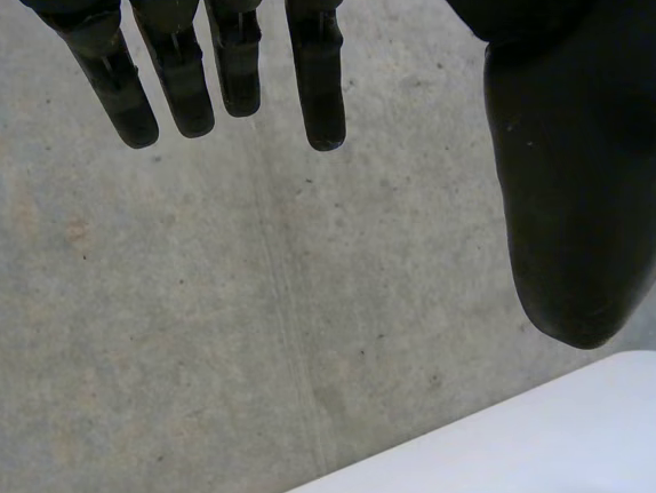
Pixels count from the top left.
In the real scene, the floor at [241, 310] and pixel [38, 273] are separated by 0.26 metres, point to point.
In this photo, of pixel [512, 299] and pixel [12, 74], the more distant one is pixel [512, 299].
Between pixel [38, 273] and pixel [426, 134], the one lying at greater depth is pixel [426, 134].
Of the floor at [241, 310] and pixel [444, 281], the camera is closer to the floor at [241, 310].
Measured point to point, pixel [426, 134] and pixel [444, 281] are 0.25 metres apart.
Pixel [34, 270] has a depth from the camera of 0.54 metres.
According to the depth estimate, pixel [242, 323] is 0.63 metres from the camera.
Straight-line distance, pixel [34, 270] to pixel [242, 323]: 0.27 metres.
